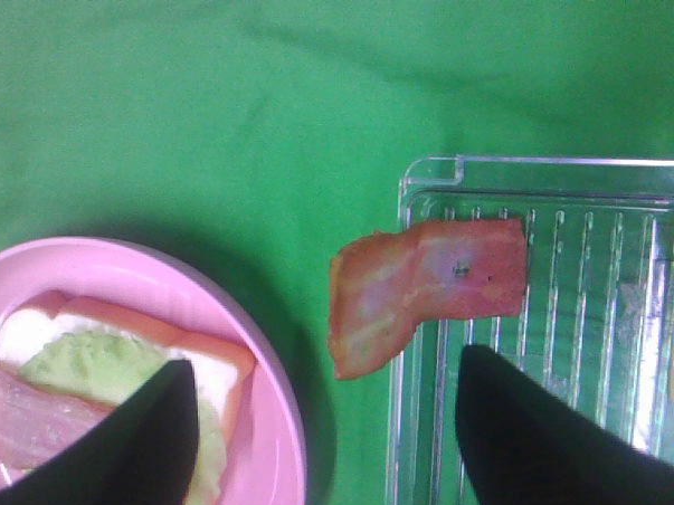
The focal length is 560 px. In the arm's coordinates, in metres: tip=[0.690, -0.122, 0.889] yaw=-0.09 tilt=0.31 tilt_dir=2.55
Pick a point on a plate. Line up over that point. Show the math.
Plate: at (129, 274)
Where the gripper would land: (359, 313)
Error right in the picture ≈ -0.131 m
Error up in the picture ≈ -0.019 m (measured in the arm's xy plane; from this camera angle, the point appears above the landing spot)
Picture right, in the arm's axes = (cos(yaw), sin(yaw)) = (cos(-0.09), sin(-0.09)) = (0.996, -0.090)
Picture up, in the arm's axes = (-sin(yaw), cos(yaw)) = (0.090, 0.996)
Move = error right × picture right + error up × picture up = -0.131 × (0.996, -0.090) + (-0.019) × (0.090, 0.996) = (-0.132, -0.007) m
Goal = tip + move = (0.690, -0.122) + (-0.132, -0.007) = (0.558, -0.129) m
Distance to move = √((-0.132)² + (-0.007)²) = 0.132 m
Lined up before the move (within 0.02 m)? 0.132 ≥ 0.02, so no
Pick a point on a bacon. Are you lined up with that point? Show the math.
Bacon: at (24, 423)
Where the gripper would land: (359, 313)
Error right in the picture ≈ -0.174 m
Error up in the picture ≈ -0.090 m
Picture right, in the arm's axes = (cos(yaw), sin(yaw)) = (cos(-0.09), sin(-0.09)) = (0.996, -0.090)
Picture up, in the arm's axes = (-sin(yaw), cos(yaw)) = (0.090, 0.996)
Move = error right × picture right + error up × picture up = -0.174 × (0.996, -0.090) + (-0.090) × (0.090, 0.996) = (-0.181, -0.074) m
Goal = tip + move = (0.690, -0.122) + (-0.181, -0.074) = (0.509, -0.196) m
Distance to move = √((-0.181)² + (-0.074)²) = 0.196 m
Lined up (within 0.02 m)? 0.196 ≥ 0.02, so no
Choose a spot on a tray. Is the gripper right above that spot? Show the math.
Tray: at (590, 334)
Where the gripper would land: (359, 313)
Error right in the picture ≈ 0.086 m
Error up in the picture ≈ -0.032 m
Picture right, in the arm's axes = (cos(yaw), sin(yaw)) = (cos(-0.09), sin(-0.09)) = (0.996, -0.090)
Picture up, in the arm's axes = (-sin(yaw), cos(yaw)) = (0.090, 0.996)
Move = error right × picture right + error up × picture up = 0.086 × (0.996, -0.090) + (-0.032) × (0.090, 0.996) = (0.083, -0.040) m
Goal = tip + move = (0.690, -0.122) + (0.083, -0.040) = (0.773, -0.162) m
Distance to move = √(0.083² + (-0.040)²) = 0.092 m
Lined up (within 0.02 m)? 0.092 ≥ 0.02, so no
